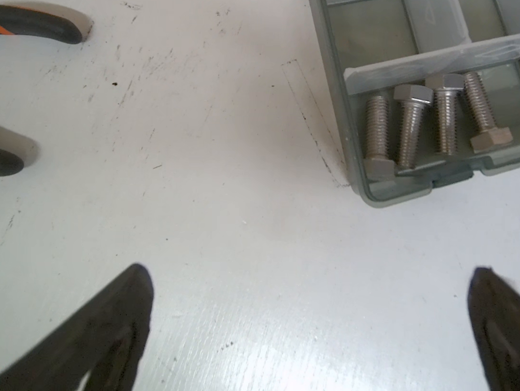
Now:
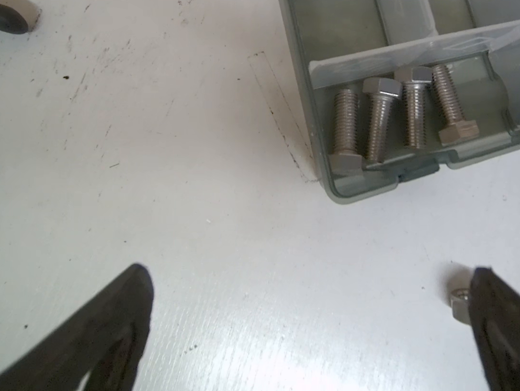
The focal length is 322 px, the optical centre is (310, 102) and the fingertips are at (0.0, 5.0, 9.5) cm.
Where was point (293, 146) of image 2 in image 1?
[325, 151]
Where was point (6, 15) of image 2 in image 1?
[64, 27]
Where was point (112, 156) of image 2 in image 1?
[156, 158]
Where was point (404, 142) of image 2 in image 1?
[436, 149]
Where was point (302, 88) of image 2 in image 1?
[335, 94]
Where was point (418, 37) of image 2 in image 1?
[449, 45]
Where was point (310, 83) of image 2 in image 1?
[344, 90]
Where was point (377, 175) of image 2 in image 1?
[409, 181]
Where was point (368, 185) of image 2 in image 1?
[401, 191]
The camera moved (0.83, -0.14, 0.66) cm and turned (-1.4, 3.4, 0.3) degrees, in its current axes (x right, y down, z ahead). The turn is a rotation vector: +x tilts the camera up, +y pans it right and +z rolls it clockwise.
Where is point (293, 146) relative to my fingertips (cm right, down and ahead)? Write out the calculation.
In image 1: (325, 151)
Lens distortion: small
Corrected for the turn = (325, 151) rotated by (1.4, -3.4, -0.3) degrees = (306, 143)
Shift in x = 306 − 293 = 13 px
Pixels from centre = 306 − 310 = -4 px
Depth = (focal length × move right − pixels from centre × move ahead) / shift = (322 × 0.83 − (-4) × 0.66) / 13 = (267.26 − (-2.64)) / 13 = 269.9 / 13 = 20.8 cm
Right of the camera ≈ -1.1 cm
Down from the camera ≈ 2.6 cm
Offset = (right, down, depth) − fingertips = (-1.1, 2.6, 20.8) − (0.0, 5.0, 9.5) = (-1.1, -2.4, 11.3) cm
Is that point where the fingertips would close? no
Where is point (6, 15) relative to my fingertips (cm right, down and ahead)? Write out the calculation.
In image 1: (64, 27)
Lens distortion: small
Corrected for the turn = (64, 27) rotated by (1.4, -3.4, -0.3) degrees = (30, 16)
Shift in x = 30 − 6 = 24 px
Pixels from centre = 30 − 310 = -280 px
Depth = (focal length × move right − pixels from centre × move ahead) / shift = (322 × 0.83 − (-280) × 0.66) / 24 = (267.26 − (-184.8)) / 24 = 452.06 / 24 = 18.8 cm
Right of the camera ≈ -17.8 cm
Down from the camera ≈ -4.8 cm
Offset = (right, down, depth) − fingertips = (-17.8, -4.8, 18.8) − (0.0, 5.0, 9.5) = (-17.8, -9.8, 9.3) cm
Is that point where the fingertips would close? no
